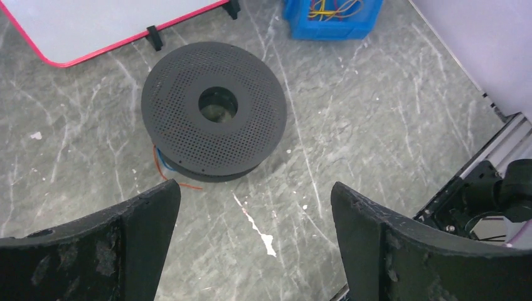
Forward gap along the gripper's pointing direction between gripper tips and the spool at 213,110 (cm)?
24.7
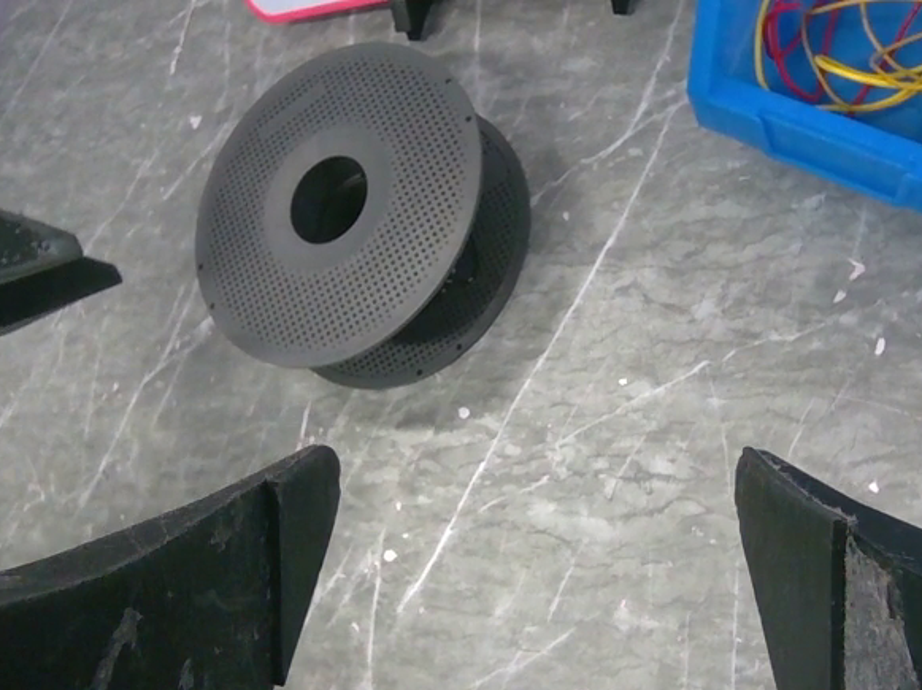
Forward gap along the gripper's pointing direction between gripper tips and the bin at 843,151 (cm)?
19.3
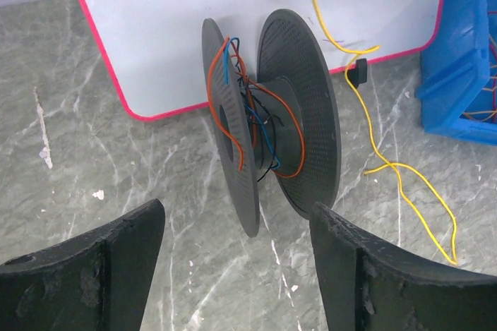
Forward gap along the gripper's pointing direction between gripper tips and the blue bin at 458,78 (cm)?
23.6
